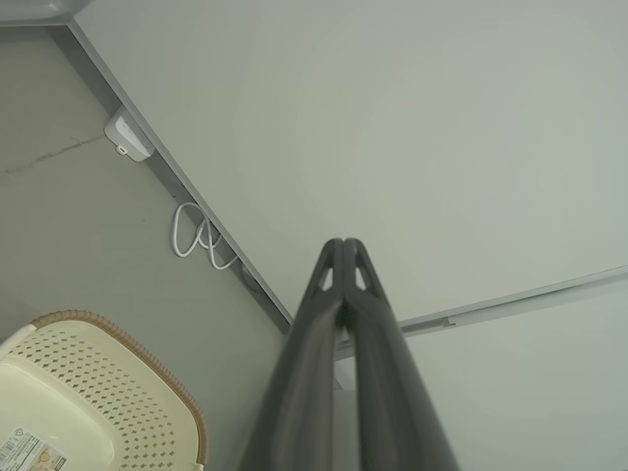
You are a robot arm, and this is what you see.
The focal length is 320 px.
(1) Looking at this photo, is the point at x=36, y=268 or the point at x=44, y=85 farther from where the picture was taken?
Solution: The point at x=44, y=85.
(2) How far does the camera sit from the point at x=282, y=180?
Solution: 701 mm.
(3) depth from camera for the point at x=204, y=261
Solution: 819 mm.
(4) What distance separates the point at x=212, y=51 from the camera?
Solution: 579 mm.
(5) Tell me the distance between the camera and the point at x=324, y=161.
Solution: 660 mm.
